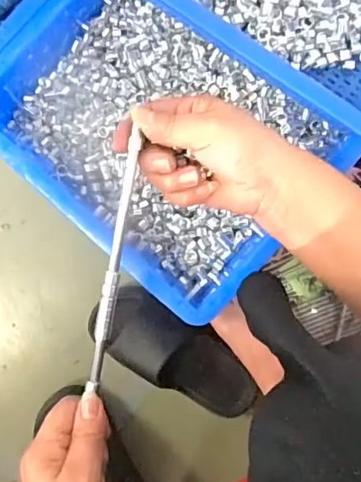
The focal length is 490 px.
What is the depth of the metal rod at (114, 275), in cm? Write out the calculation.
Edge pixels: (138, 127), (91, 395)
Actual size ≈ 20.1 cm
Size in pixels = √((138 − 91)² + (395 − 127)²) = 272 px
Depth = focal length × actual size / size in pixels = 490 × 20.1 / 272 = 36.2 cm
